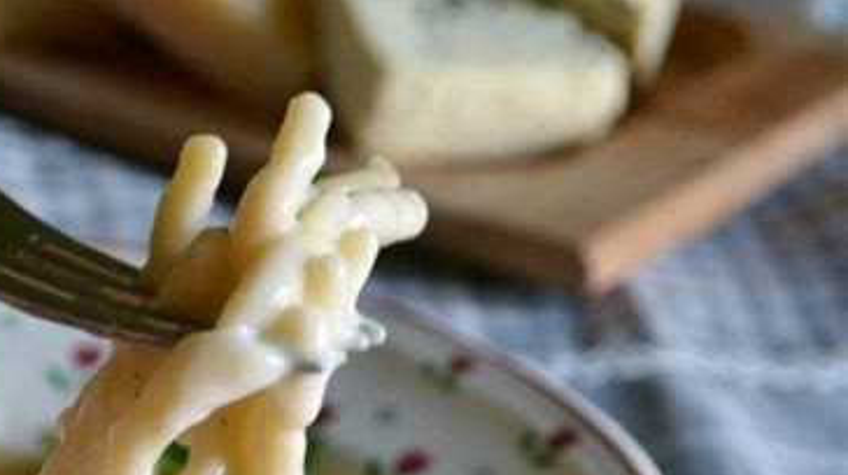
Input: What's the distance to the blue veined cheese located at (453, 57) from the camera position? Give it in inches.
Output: Approx. 30.1 inches
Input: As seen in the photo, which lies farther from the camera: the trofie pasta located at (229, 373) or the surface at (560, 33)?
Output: The surface at (560, 33)
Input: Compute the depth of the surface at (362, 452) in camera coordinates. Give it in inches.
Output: Approx. 24.3 inches
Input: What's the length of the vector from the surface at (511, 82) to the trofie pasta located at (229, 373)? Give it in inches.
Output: Approx. 12.4 inches
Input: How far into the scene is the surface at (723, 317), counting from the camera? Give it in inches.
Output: Approx. 29.2 inches
